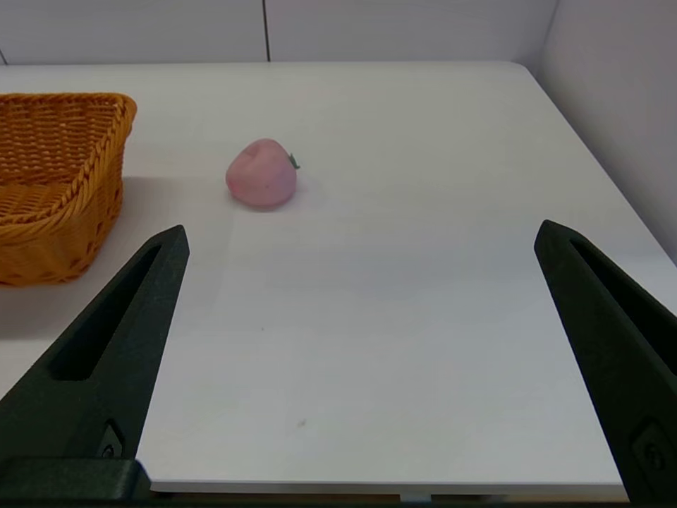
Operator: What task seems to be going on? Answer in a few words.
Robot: Probably putting the peach in the basket
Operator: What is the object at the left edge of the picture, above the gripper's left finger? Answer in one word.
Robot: Basket
Operator: Is the distance from the camera to the spot at pixel (472, 394) smaller than the distance from the camera to the spot at pixel (630, 406)? Answer in JSON.
Robot: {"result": false}
Operator: What's nearer the camera in this picture, the pale-pink peach at (261, 173) or the spot at pixel (611, 103)? Answer in JSON.
Robot: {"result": "pale-pink peach at (261, 173)"}
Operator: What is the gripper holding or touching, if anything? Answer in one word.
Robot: Nothing
Operator: From where this photo was taken, how far away is the spot at pixel (450, 400), in cm? Answer in JSON.
Robot: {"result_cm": 27.6}
Operator: what is distance between the spot at pixel (630, 406) and the spot at pixel (671, 470)
Measure in cm. Answer in JSON.
Robot: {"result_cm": 1.3}
